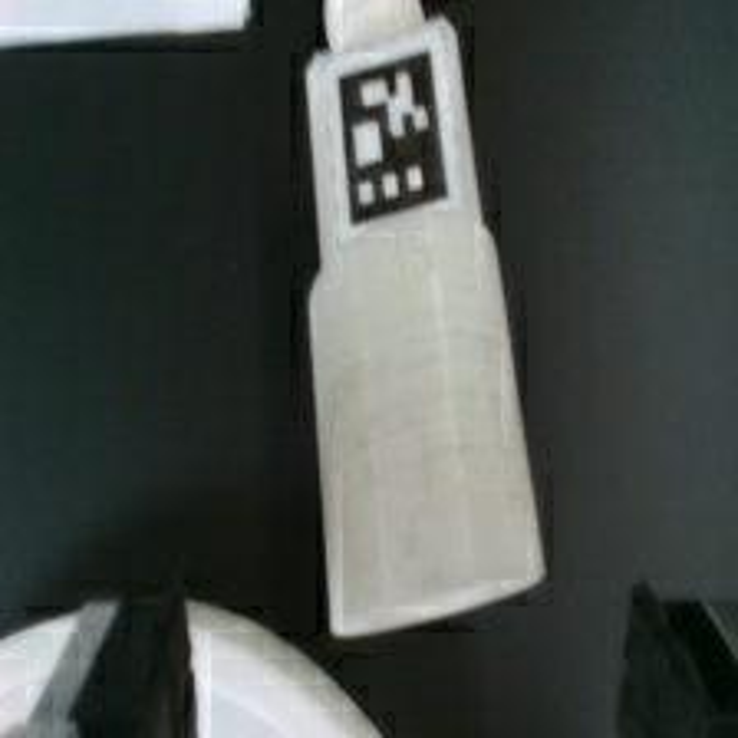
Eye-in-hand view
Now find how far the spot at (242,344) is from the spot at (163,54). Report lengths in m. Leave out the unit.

0.052

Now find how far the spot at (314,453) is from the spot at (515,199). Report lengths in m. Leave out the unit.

0.066

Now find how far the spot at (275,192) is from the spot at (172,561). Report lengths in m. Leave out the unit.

0.060

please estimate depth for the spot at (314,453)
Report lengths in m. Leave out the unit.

0.134

